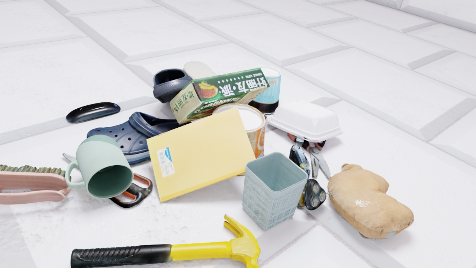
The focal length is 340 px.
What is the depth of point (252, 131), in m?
0.73
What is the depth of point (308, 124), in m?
0.88
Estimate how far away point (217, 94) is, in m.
0.81
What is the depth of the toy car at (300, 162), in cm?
78.2
